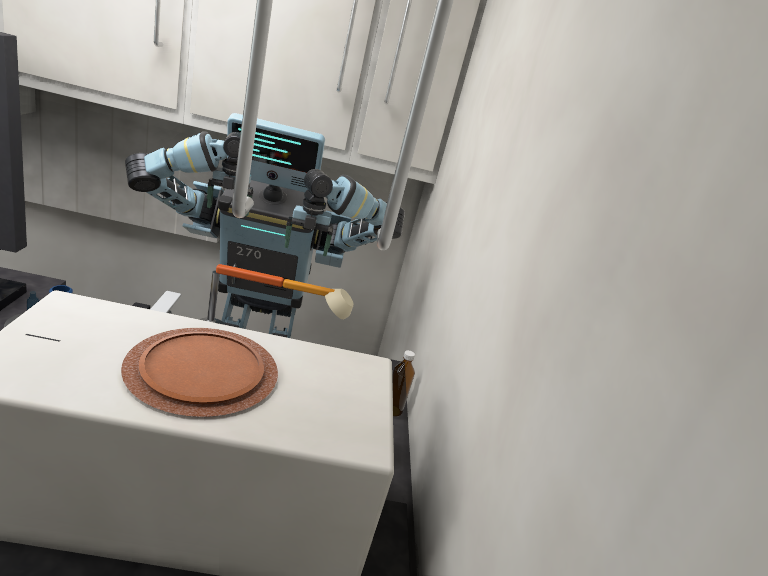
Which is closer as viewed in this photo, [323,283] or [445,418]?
[445,418]

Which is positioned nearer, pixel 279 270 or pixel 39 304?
pixel 39 304

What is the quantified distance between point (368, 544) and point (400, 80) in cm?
160.2

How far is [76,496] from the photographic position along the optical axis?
974 millimetres

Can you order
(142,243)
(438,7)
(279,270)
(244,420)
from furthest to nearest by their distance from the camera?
(142,243)
(279,270)
(244,420)
(438,7)

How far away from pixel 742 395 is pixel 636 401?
0.439 ft

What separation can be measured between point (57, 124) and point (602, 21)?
2320 millimetres

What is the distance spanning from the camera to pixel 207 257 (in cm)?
265.7

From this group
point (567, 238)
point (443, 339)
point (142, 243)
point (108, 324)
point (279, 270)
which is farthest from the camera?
point (142, 243)

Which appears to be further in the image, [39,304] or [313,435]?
[39,304]

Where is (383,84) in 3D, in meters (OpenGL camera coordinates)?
(-0.002, 0.765, -2.000)

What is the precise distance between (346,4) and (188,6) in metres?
0.567

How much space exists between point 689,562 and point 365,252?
2282mm

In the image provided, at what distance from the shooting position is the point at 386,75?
1986 mm

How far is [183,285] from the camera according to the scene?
272.3 centimetres

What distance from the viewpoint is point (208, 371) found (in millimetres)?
1062

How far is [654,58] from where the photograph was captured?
2.110 ft

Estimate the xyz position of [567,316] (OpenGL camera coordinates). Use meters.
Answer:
(0.250, -0.039, -0.725)

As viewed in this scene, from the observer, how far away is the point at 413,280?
2189mm

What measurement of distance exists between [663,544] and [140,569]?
0.979m

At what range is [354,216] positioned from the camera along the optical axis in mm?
1627

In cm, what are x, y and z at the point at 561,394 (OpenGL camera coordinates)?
(23.2, -13.9, -69.3)

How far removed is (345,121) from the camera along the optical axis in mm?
2057
